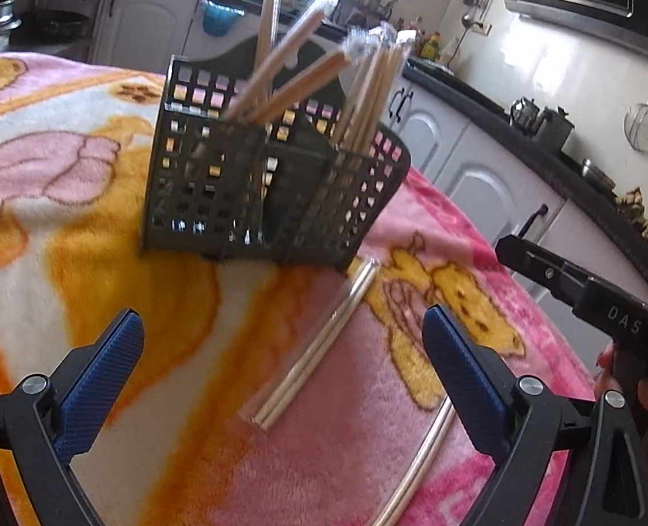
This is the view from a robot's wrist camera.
What depth would a depth sensor at the camera report for pixel (x=216, y=205), in centimetres? Use a full sentence.
The distance from the camera to pixel (x=216, y=205) comes out to 21.8 cm.
What distance is pixel (x=363, y=503) from the camera at, in centimetres? Tell me briefly.
The z-distance from the camera to pixel (x=363, y=503) is 16.0 cm.
If I'm looking through this camera, how far away is pixel (x=456, y=224), in centimetres? Tell me briefly.
The range from the camera to pixel (x=456, y=224) is 51.3 cm.
